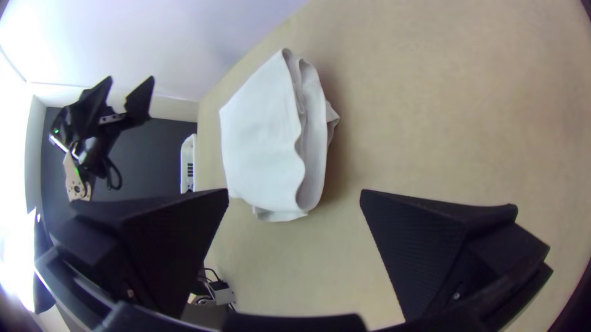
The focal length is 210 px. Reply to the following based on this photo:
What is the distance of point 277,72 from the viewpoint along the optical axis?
0.879ft

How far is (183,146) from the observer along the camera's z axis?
3.551 ft

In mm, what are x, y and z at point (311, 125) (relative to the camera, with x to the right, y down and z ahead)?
(18, -18, 250)

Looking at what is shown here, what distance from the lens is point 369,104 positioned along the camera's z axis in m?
0.233

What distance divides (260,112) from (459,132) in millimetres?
248

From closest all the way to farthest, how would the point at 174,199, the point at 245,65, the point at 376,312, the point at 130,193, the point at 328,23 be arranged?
the point at 174,199
the point at 376,312
the point at 328,23
the point at 245,65
the point at 130,193

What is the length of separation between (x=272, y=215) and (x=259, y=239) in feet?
0.357

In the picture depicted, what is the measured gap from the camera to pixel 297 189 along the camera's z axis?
241mm

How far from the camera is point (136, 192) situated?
1308 mm

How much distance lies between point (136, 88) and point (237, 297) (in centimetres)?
58.7

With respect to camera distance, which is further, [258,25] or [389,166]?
[258,25]

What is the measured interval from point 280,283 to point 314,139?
0.286 meters

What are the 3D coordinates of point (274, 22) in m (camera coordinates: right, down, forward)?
(-0.062, -0.338, 0.534)

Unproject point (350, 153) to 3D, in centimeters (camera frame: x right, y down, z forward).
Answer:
(6.6, 1.5, 24.9)

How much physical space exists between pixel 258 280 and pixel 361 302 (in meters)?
0.267

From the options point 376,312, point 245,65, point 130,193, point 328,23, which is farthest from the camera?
point 130,193

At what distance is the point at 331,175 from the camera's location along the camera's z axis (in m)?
0.269

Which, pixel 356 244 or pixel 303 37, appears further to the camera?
pixel 303 37

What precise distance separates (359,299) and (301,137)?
22.6 cm

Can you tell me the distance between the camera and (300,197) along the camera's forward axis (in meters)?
0.245

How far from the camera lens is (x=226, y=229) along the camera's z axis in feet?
1.712

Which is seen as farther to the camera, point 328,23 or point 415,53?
point 328,23

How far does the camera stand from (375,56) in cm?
22.8
